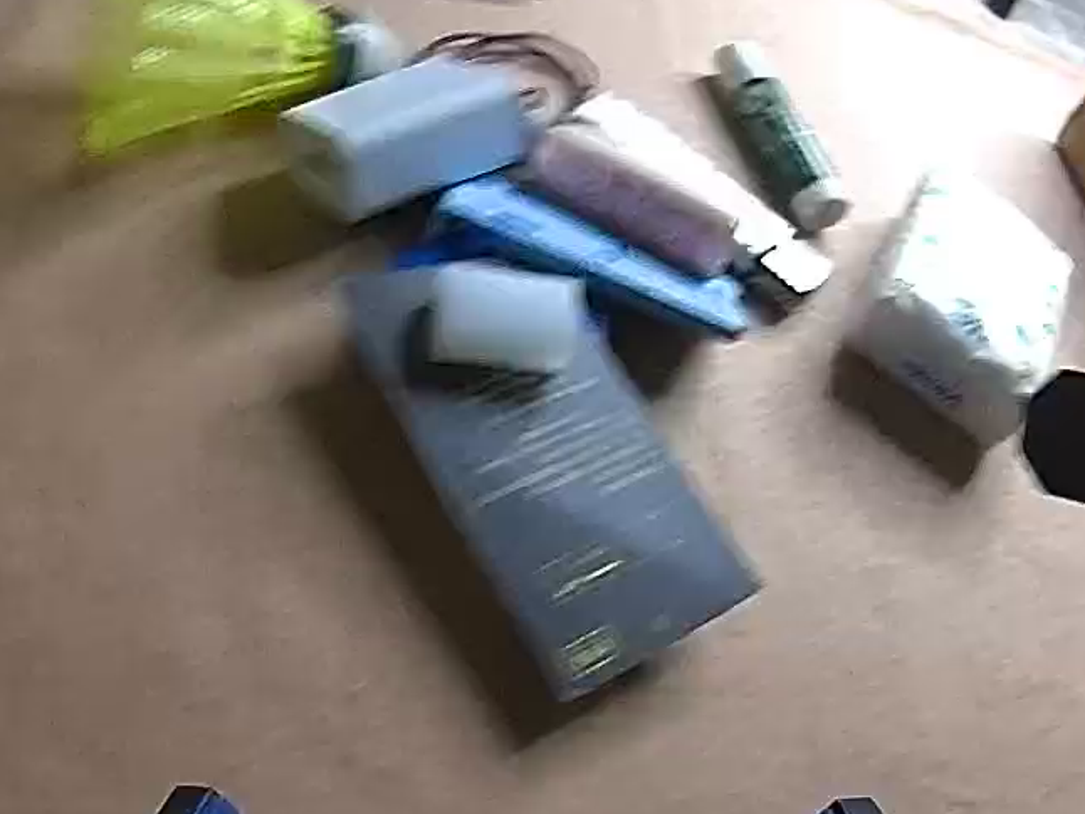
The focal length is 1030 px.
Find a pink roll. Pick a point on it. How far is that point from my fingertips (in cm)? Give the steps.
Where the fingertips would meet: pixel (521, 797), depth ≈ 13.1 cm
Pink roll: pixel (580, 170), depth ≈ 24.8 cm
Ahead = object depth - fingertip depth = 24.8 - 13.1 = 11.7 cm
Right of the fingertips ≈ 1.4 cm
Down from the fingertips ≈ -12.5 cm
Distance = sqrt(ahead^2 + right^2 + down^2) = sqrt(11.7^2 + 1.4^2 + (-12.5)^2) = 17.2 cm
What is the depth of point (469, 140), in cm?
23.2
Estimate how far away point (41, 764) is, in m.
0.171
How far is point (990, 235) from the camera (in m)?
0.269
